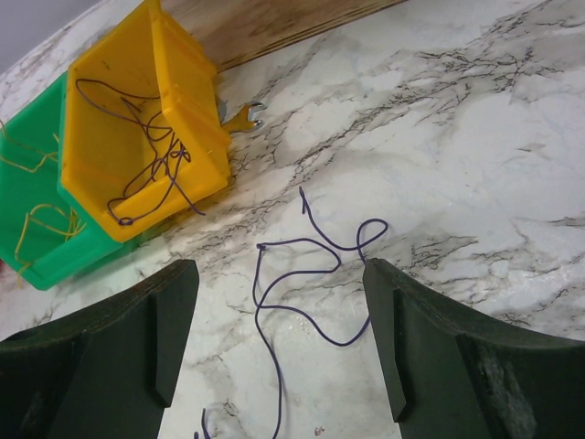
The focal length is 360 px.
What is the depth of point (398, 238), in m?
0.241
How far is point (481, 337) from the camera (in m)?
0.069
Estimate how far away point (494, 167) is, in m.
0.227
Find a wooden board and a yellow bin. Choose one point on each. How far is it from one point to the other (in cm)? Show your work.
Wooden board: pixel (239, 31), depth ~ 36.5 cm
Yellow bin: pixel (106, 164), depth ~ 32.3 cm
Difference in the image plane ~ 18.2 cm
Depth difference = 36.5 - 32.3 = 4.2 cm
Total distance = sqrt(difference in the image plane**2 + depth difference**2) = sqrt(18.2**2 + 4.2**2) = 18.7 cm
